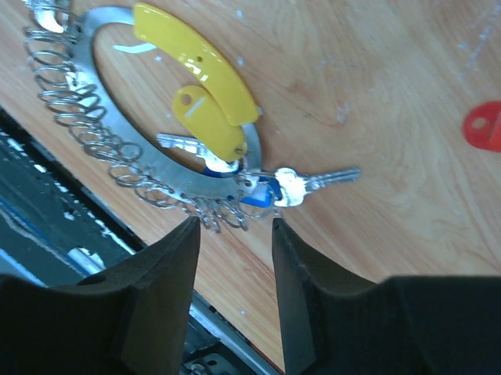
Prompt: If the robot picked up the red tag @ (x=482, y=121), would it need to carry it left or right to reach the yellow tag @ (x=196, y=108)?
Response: left

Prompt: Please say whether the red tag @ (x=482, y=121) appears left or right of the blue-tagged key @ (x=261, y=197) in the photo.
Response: right

